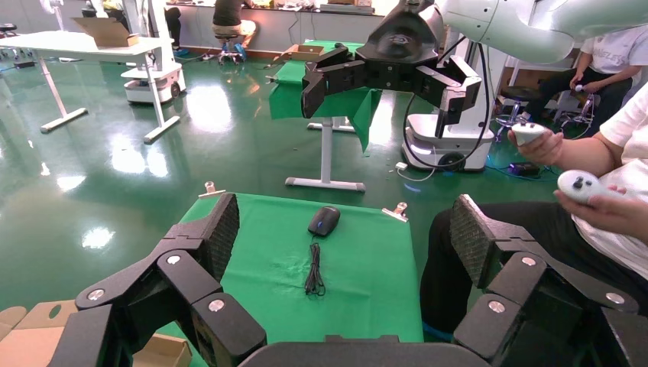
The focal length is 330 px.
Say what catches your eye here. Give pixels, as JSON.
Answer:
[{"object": "small black oval mouse", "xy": [324, 221]}]

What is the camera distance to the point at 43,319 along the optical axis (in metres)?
0.606
